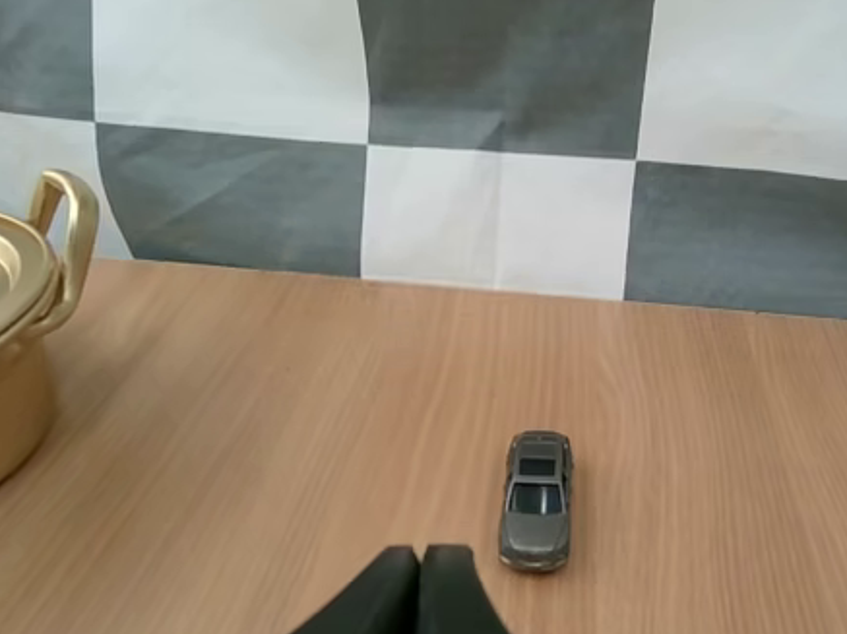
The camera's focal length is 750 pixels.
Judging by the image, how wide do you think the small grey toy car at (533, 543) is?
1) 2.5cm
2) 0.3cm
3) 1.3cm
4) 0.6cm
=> 1)
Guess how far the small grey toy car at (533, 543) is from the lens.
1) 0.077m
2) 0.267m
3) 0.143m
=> 2)
